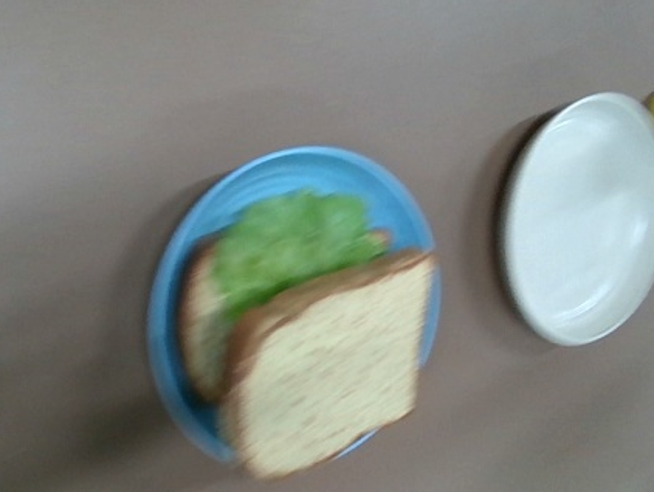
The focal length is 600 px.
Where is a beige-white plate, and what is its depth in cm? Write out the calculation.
Pixel: (583, 219)
Opposite edges: (585, 97), (585, 343)
Size in the image = 343 - 97 = 246 px
Real size: about 19.8 cm
Distance = focal length * real size / size in the image = 600 * 19.8 / 246 = 48.3 cm
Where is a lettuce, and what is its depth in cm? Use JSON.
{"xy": [292, 238], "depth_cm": 34.8}
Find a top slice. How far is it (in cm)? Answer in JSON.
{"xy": [332, 363], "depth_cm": 33.1}
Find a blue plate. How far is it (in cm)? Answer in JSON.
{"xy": [175, 284], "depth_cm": 34.3}
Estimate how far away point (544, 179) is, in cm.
46.7
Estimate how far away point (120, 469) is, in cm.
35.3
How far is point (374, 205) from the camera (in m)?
0.38
